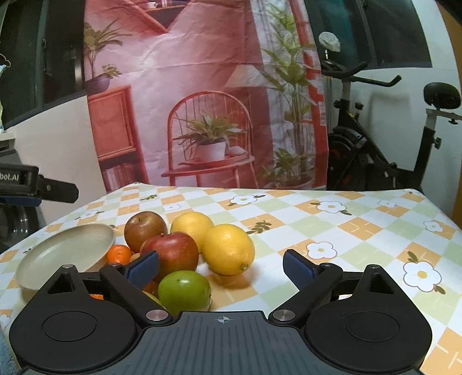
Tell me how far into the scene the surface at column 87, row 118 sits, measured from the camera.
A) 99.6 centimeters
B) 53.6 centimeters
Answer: A)
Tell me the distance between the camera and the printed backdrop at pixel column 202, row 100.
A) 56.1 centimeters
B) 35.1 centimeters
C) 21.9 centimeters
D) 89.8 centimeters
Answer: D)
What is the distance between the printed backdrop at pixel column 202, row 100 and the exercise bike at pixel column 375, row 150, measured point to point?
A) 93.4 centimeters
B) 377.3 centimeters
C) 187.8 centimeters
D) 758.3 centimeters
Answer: A)
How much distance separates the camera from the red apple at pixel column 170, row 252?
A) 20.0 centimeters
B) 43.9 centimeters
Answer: A)
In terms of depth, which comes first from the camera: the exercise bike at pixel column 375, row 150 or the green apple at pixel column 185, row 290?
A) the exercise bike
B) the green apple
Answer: B)
